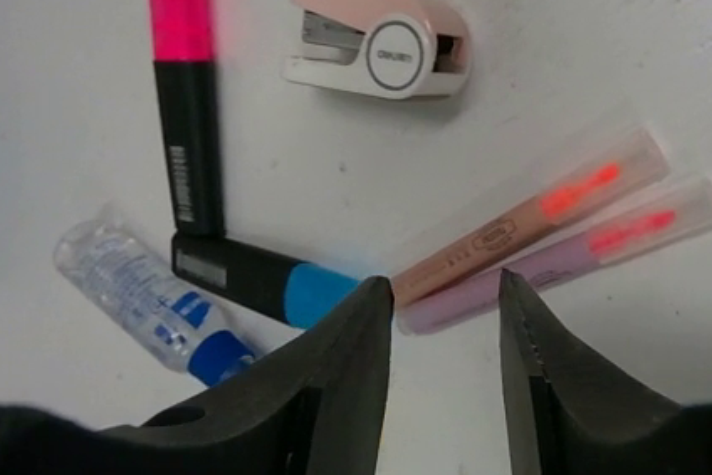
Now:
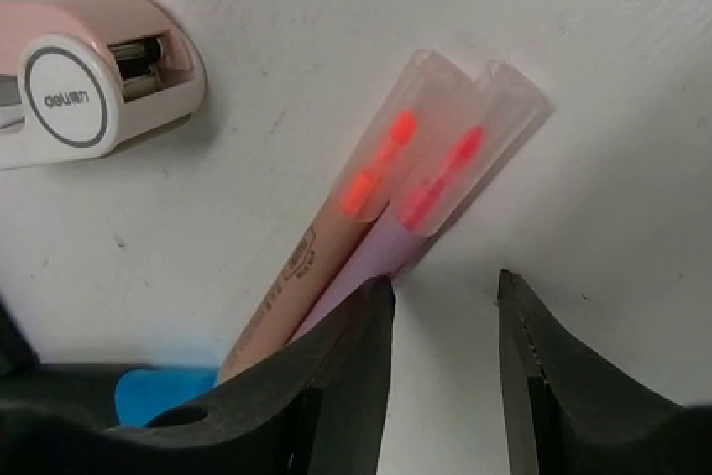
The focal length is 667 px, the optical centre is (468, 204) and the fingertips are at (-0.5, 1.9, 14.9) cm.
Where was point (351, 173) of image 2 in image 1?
[559, 186]
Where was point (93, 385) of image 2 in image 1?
[267, 264]
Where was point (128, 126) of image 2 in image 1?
[421, 87]
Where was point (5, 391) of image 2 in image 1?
[197, 248]
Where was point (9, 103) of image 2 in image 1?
[341, 46]
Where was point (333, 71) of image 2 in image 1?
[564, 101]
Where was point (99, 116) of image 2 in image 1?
[412, 74]
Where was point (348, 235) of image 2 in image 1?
[535, 231]
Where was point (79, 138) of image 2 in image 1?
[389, 83]
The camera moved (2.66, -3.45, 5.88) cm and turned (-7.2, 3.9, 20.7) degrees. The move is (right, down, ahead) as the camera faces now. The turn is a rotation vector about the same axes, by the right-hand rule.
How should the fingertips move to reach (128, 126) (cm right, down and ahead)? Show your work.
Match in image 1: (421, 87)
Lens distortion: small
With the camera's turn undone = (421, 87) rotated by (7.2, -3.9, -20.7) degrees = (319, 32)
Disparity in x = 319 - 128 = 191 px
Pixels from centre = 319 - 468 = -149 px
Depth = (focal length * move right - pixels from centre * move ahead) / disparity = (667 * 2.66 - (-149) * 5.88) / 191 = (1774.22 - (-876.12)) / 191 = 2650.34 / 191 = 13.9 cm
Right of the camera = (x - centre x) * depth / focal length = (128 - 468) * 13.9 / 667 = -7.1 cm
Down from the camera = (y - centre y) * depth / focal length = (126 - 204) * 13.9 / 667 = -1.6 cm
From the fingertips = (right, down, depth) - fingertips = (-7.1, -1.6, 13.9) - (-0.5, 1.9, 14.9) = (-6.6, -3.5, -1.0) cm
Would closing now pinch that exact spot? no
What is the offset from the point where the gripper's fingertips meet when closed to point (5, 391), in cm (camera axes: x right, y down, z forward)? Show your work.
Match in image 1: (197, 248)
Lens distortion: small
With the camera's turn undone = (197, 248) rotated by (7.2, -3.9, -20.7) degrees = (165, 269)
Disparity in x = 165 - 5 = 160 px
Pixels from centre = 165 - 468 = -303 px
Depth = (focal length * move right - pixels from centre * move ahead) / disparity = (667 * 2.66 - (-303) * 5.88) / 160 = (1774.22 - (-1781.64)) / 160 = 3555.86 / 160 = 22.2 cm
Right of the camera: about -15.7 cm
Down from the camera: about 6.3 cm
From the fingertips = (right, down, depth) - fingertips = (-15.7, 6.3, 22.2) - (-0.5, 1.9, 14.9) = (-15.2, 4.4, 7.3) cm
Would closing now pinch that exact spot? no
